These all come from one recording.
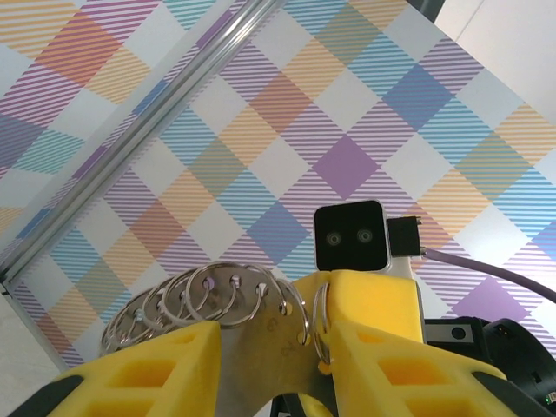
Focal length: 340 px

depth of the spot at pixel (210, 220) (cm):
67.3
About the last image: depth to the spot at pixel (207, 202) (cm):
67.5
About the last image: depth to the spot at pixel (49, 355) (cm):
65.5
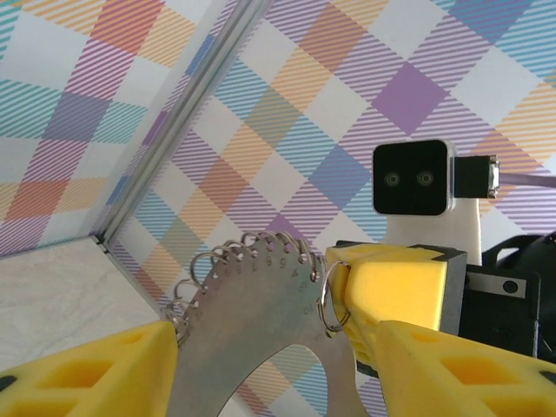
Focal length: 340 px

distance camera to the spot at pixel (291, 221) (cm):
68.2
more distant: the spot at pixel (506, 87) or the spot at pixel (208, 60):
spot at pixel (208, 60)
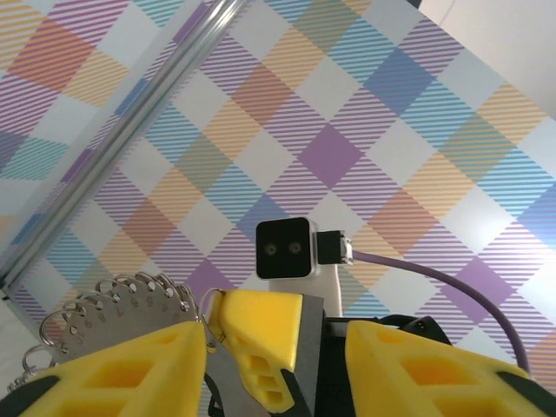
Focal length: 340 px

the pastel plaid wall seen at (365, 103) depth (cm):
61.4
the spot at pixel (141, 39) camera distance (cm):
56.2
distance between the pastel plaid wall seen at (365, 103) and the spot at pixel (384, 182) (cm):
14.5
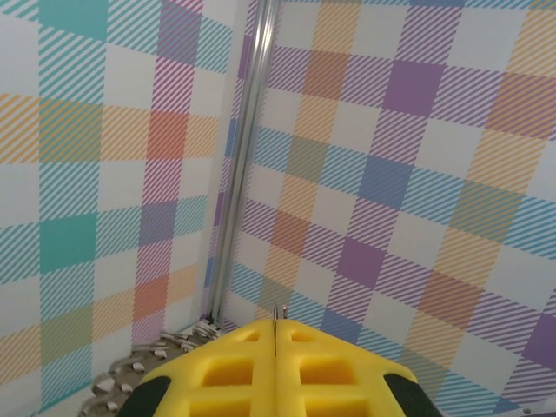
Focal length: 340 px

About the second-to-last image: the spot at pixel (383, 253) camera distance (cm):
61.9
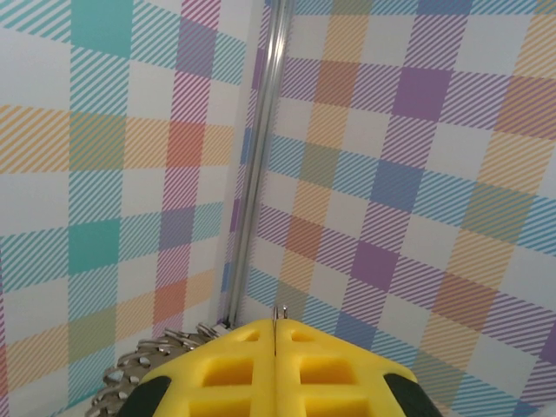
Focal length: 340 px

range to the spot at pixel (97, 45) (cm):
48.4
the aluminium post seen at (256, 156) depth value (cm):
82.5
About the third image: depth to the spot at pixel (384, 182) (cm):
61.3
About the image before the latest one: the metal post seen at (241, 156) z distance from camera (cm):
80.2
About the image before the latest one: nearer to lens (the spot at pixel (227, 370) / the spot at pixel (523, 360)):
spot at pixel (227, 370)
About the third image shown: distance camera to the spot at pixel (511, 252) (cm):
57.8
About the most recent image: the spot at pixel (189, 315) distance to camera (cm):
83.9
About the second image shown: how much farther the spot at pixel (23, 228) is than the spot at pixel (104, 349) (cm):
55.2
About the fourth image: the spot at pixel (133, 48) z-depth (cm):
52.4
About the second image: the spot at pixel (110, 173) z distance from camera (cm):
71.1
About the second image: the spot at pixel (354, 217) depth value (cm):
63.4
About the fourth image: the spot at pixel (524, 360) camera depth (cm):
57.7
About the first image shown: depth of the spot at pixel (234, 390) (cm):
11.1
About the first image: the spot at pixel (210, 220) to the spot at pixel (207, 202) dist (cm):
3.5
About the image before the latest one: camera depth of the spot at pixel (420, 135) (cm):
61.2
